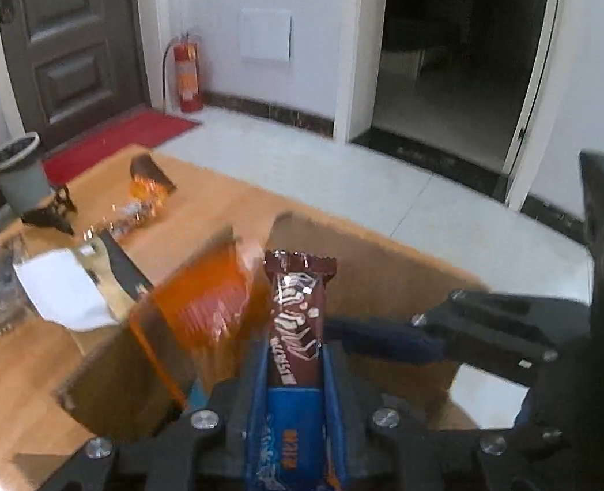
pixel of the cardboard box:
(387, 285)
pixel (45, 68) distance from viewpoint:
136.1 centimetres.
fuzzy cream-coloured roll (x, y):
Not found.
